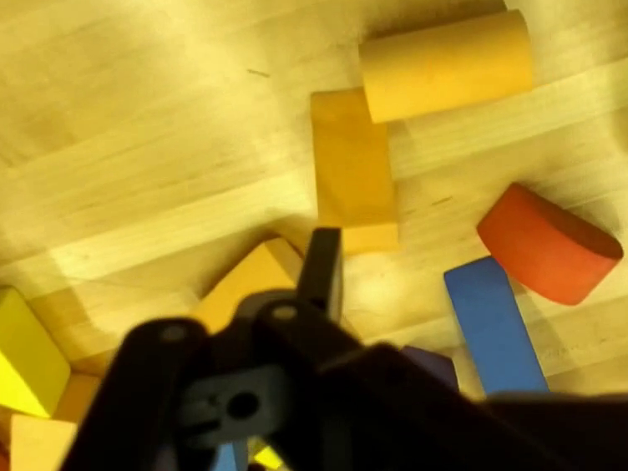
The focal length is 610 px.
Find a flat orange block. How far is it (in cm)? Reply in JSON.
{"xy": [353, 169], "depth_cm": 29.4}
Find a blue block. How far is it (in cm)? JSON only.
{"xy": [495, 327], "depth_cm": 36.5}
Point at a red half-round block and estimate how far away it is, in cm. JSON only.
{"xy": [549, 243], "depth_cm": 32.0}
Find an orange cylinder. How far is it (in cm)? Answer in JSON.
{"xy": [446, 65], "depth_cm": 26.6}
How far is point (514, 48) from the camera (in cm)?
26.4
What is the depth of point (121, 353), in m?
0.100
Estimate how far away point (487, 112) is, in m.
0.319
